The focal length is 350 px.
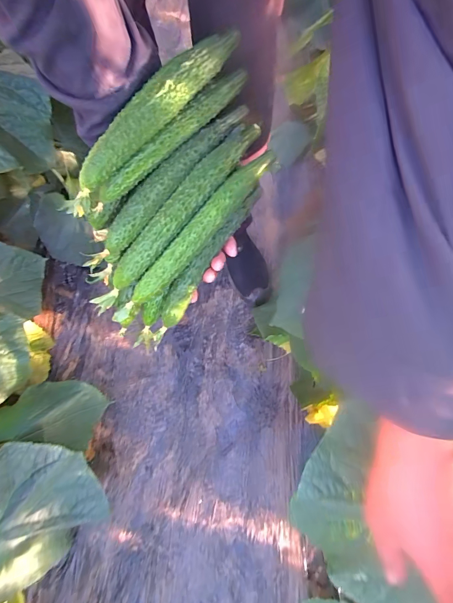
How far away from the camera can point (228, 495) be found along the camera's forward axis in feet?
2.631

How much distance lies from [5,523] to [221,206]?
0.583m

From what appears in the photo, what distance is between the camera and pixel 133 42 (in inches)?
16.10

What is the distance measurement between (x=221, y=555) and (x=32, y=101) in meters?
0.984

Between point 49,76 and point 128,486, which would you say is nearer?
point 49,76

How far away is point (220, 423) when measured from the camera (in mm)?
850

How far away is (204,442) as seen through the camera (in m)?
0.836

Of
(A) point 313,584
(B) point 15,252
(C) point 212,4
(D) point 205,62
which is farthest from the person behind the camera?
(B) point 15,252

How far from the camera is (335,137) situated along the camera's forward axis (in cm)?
22.3

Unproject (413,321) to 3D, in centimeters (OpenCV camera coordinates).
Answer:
(12.3, 1.4, 22.6)

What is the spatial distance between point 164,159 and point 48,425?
0.565 metres

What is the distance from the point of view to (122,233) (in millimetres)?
419

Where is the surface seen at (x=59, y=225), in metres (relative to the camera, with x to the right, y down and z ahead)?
(-0.457, -0.206, 0.966)

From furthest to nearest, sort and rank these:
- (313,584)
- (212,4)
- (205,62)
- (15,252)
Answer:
(15,252) > (313,584) > (212,4) > (205,62)

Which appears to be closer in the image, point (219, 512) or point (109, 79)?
point (109, 79)

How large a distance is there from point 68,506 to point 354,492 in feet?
1.583

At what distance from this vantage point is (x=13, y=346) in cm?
66.8

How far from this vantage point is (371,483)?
0.303 m

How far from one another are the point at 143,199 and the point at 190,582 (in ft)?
2.646

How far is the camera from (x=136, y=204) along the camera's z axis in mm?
418

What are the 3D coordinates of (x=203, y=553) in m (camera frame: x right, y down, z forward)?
(-0.051, 0.563, 0.766)

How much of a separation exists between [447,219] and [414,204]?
0.021 m
